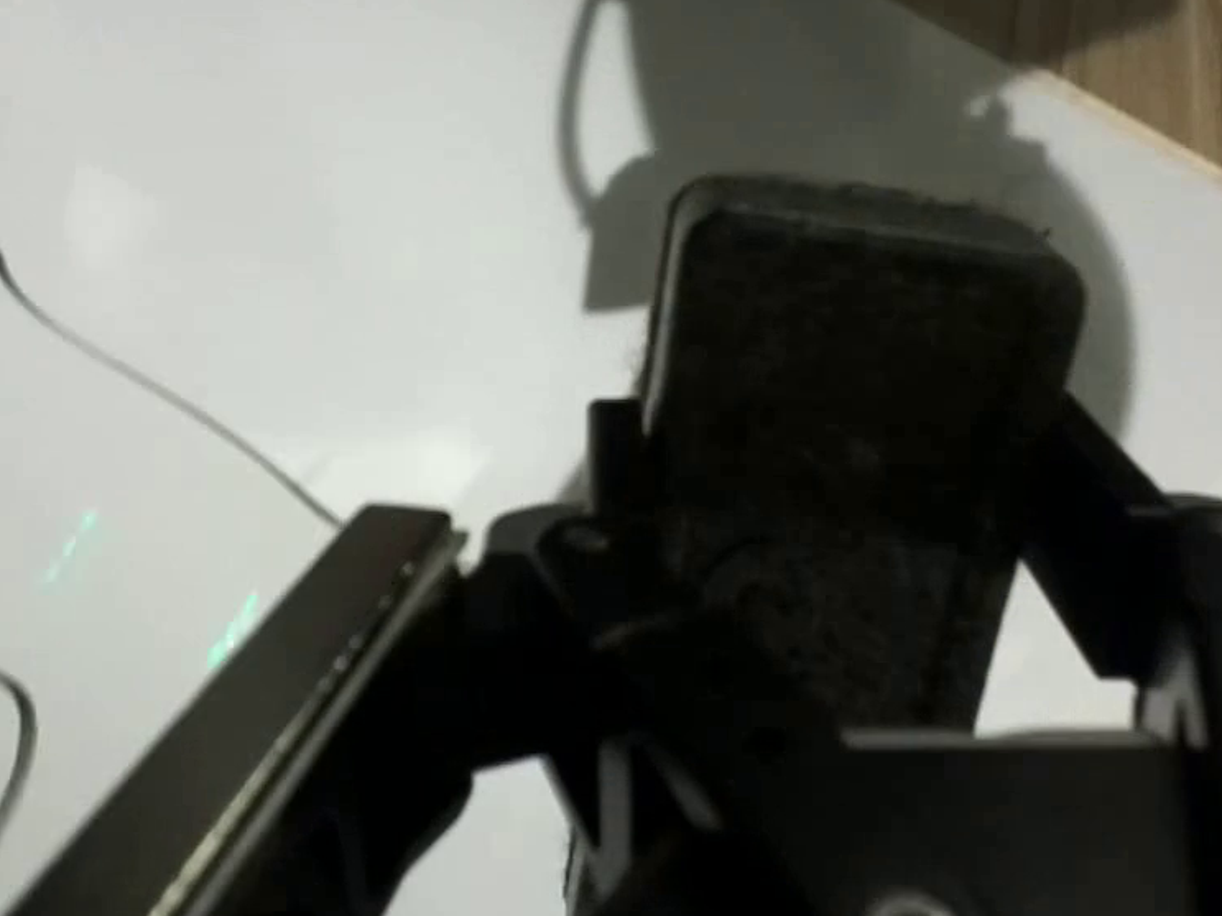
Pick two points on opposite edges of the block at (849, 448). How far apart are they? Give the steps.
Actual size ≈ 4.8 cm
Endpoints: (639, 395), (1012, 490)
Apparent size = √((1012 − 639)² + (490 − 395)²) = 385 px
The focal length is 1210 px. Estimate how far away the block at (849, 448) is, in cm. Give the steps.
Distance = focal length × actual size ÷ apparent size = 1210 × 4.8 ÷ 385 = 15.1 cm
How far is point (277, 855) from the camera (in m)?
0.081
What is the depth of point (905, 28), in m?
0.577
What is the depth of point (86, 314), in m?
0.332
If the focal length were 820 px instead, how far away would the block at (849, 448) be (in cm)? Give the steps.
Distance = focal length × actual size ÷ apparent size = 820 × 4.8 ÷ 385 = 10.2 cm
